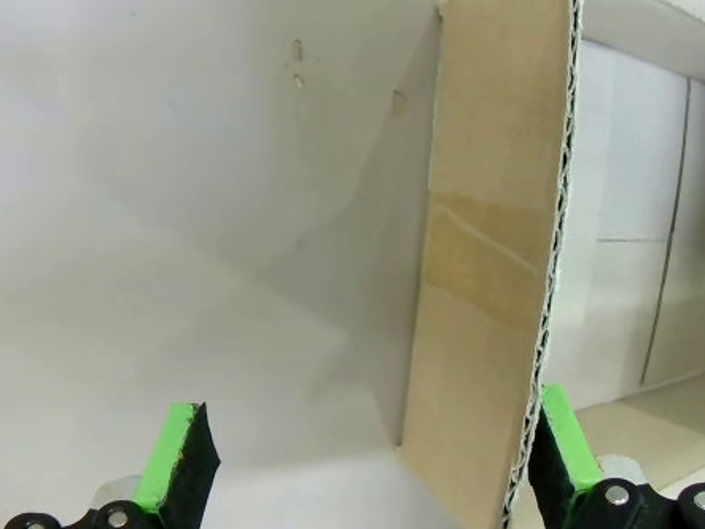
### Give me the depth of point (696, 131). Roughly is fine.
39 cm

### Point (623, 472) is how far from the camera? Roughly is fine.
10 cm

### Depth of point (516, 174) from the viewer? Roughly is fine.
22 cm

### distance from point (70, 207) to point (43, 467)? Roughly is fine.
13 cm

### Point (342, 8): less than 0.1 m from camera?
no

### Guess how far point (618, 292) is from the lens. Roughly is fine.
38 cm

